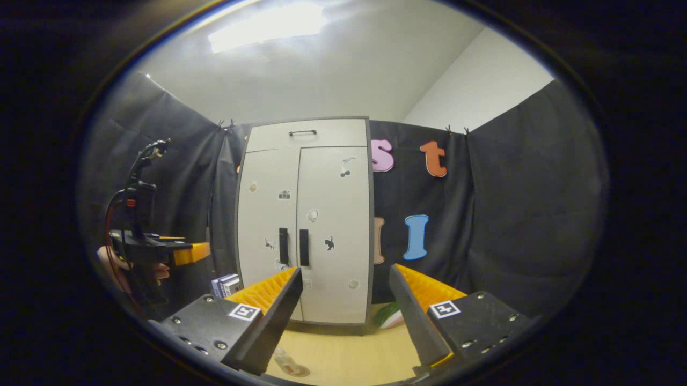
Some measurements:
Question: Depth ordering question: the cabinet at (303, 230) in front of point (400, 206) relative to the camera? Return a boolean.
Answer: true

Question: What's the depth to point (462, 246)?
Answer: 90.7 centimetres

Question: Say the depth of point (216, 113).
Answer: 194.0 centimetres

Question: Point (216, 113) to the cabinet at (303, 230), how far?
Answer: 298.1 centimetres

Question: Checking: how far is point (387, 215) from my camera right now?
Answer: 102.5 centimetres

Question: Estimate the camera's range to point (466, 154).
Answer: 101.4 centimetres

